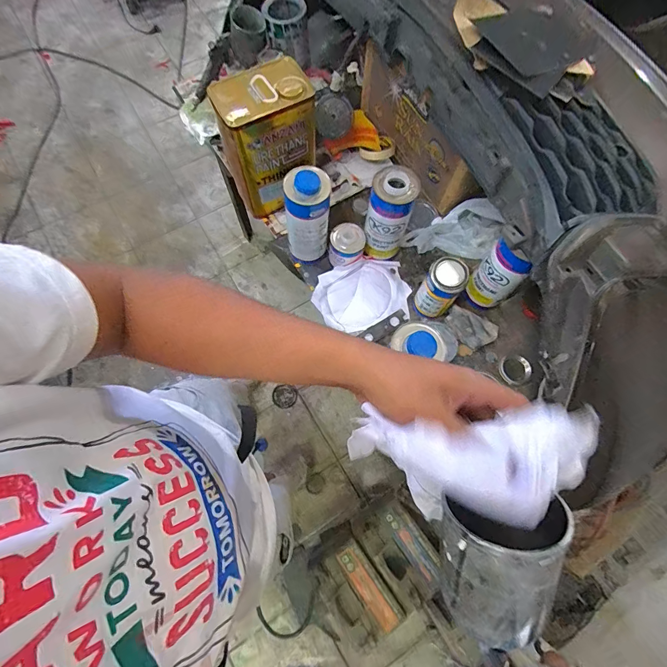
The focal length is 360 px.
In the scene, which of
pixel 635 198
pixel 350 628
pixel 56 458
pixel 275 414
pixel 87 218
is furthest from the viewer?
pixel 87 218

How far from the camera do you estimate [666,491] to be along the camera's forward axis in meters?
1.21

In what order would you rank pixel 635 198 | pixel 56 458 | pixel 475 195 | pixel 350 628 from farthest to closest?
pixel 350 628 > pixel 475 195 > pixel 635 198 > pixel 56 458

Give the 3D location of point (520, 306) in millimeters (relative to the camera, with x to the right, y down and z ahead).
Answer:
(408, -58, 786)

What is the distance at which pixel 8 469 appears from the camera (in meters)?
0.19

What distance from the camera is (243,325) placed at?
0.29 metres

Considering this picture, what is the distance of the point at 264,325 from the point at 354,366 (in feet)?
0.26

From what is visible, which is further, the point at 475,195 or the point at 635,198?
the point at 475,195

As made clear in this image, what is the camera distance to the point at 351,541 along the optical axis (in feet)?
3.53

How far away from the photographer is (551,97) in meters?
0.57

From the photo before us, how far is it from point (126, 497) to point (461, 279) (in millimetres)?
589

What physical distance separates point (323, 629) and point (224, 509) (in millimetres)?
1182

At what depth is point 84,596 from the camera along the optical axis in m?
0.20

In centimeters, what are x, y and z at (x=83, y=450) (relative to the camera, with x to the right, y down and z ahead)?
(-18.3, 8.5, 26.3)

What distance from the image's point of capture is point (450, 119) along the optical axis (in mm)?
629

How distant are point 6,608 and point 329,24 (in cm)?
134.6

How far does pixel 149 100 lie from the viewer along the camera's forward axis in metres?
1.87

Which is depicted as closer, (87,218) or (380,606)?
(380,606)

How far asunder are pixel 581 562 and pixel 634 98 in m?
1.20

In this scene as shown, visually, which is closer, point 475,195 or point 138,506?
point 138,506

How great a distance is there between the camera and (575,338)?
22.54 inches

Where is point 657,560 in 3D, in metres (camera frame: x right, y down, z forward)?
(0.980, 0.685, 1.089)

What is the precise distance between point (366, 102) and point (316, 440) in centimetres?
111.2
